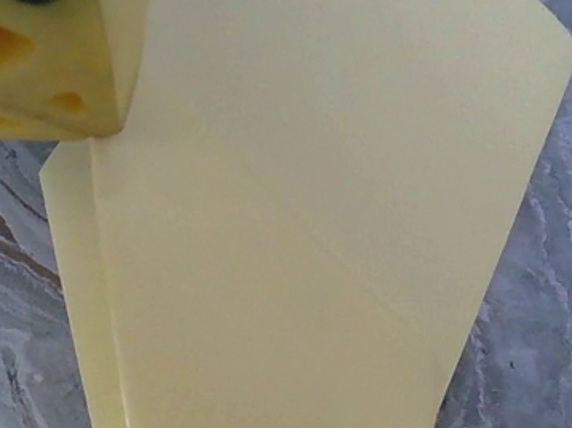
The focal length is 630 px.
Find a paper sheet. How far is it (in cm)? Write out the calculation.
Position in the image: (301, 200)
Edges: (53, 208), (454, 361)
Size in pixels = √((454 - 53)² + (361 - 208)²) = 429 px
Real size ≈ 9.2 cm
Distance from the camera = focal length × real size / size in pixels = 630 × 9.2 / 429 = 13.5 cm
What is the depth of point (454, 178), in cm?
13.9
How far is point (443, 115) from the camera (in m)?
0.141
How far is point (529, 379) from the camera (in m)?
0.133
